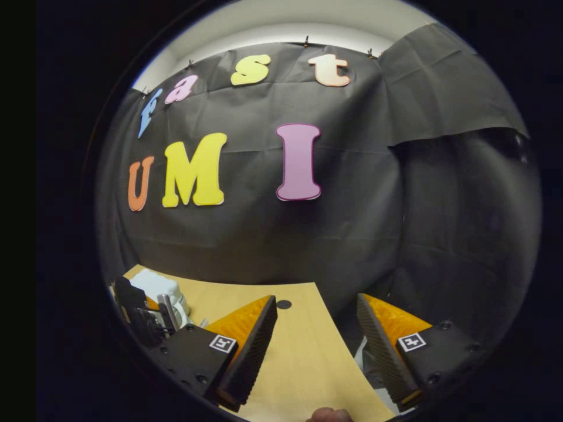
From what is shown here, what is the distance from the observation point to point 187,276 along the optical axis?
767 millimetres

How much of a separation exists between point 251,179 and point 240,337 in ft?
2.24

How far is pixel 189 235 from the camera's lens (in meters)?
0.76

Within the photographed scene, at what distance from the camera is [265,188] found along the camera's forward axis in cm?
72.5

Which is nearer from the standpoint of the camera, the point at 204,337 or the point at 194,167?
the point at 204,337

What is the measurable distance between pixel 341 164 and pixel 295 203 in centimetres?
25.9

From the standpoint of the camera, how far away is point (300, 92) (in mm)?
700

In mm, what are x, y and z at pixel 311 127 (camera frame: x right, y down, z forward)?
(106, -383, 702)

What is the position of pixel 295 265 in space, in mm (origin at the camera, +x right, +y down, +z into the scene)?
(55, 251, 755)

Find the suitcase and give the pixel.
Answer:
(159, 288)

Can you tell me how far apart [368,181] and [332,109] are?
15.29 inches

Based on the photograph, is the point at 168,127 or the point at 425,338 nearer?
the point at 425,338

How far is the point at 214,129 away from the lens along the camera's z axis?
0.71 metres

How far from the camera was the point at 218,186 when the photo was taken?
0.73 meters

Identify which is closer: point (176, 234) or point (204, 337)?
point (204, 337)

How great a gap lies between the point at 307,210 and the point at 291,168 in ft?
0.62

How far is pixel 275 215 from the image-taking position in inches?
28.86

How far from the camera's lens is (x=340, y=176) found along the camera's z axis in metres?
0.73
